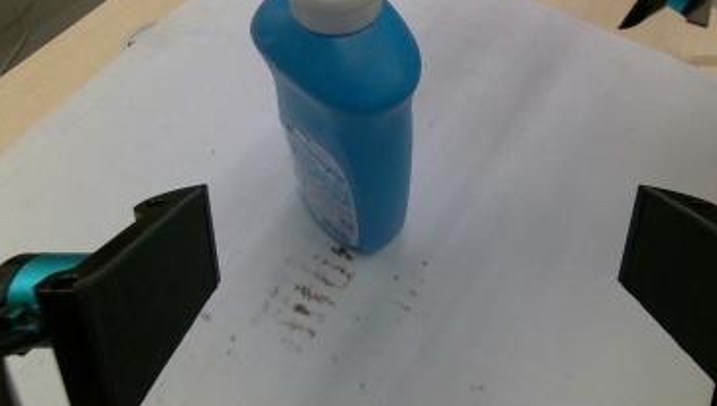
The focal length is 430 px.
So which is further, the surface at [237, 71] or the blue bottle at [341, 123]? The surface at [237, 71].
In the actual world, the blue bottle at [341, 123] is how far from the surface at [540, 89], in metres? 0.255 metres.
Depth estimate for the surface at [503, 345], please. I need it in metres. 0.265 metres.
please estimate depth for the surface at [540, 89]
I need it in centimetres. 35.0 centimetres.
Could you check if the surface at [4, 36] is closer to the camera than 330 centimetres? Yes.
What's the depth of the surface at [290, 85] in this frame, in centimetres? 16.4 centimetres.
